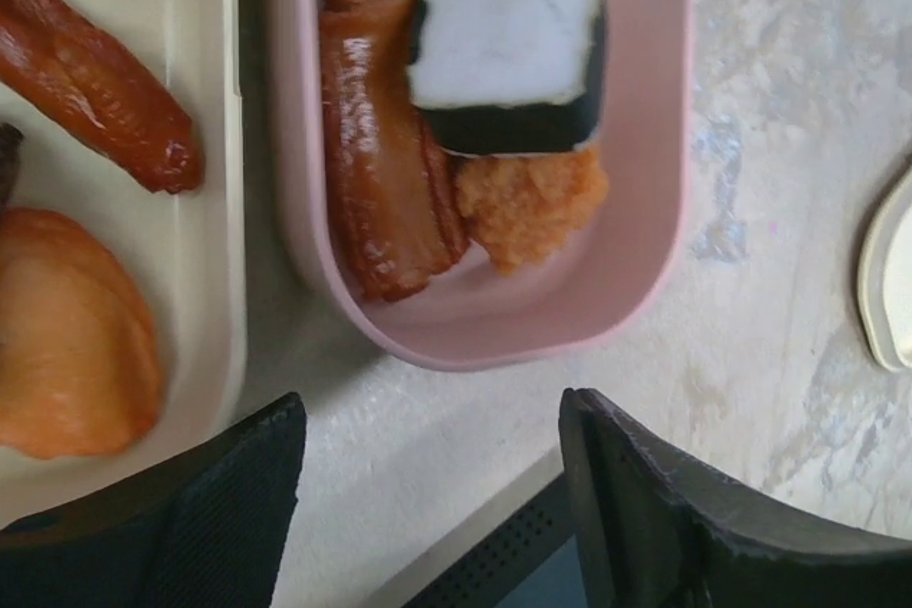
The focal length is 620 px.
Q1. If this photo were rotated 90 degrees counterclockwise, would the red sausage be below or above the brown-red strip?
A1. below

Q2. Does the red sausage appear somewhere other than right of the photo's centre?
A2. yes

